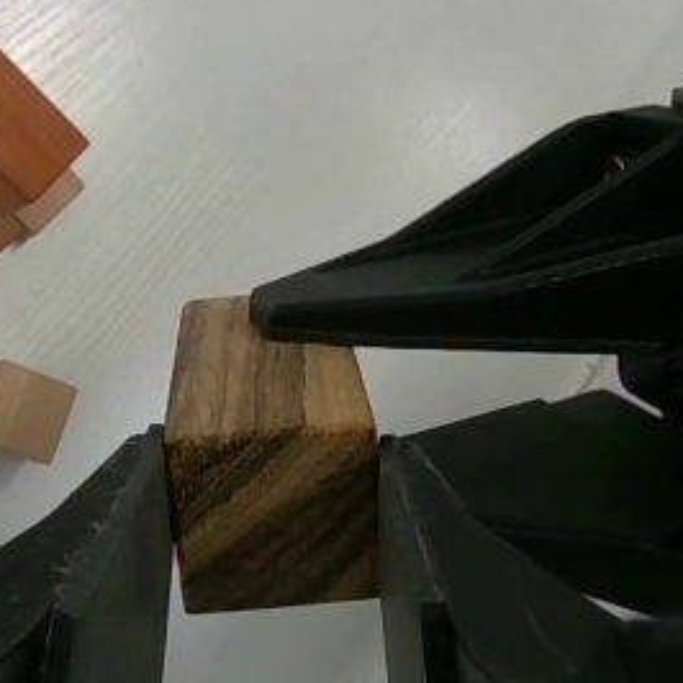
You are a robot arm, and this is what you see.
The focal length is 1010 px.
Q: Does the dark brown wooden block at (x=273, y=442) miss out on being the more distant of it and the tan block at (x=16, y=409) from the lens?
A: Yes.
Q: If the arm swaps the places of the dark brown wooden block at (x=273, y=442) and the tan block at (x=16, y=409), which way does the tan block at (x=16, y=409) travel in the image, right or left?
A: Right.
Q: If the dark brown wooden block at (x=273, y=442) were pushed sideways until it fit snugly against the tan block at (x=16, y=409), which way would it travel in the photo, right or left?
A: Left.
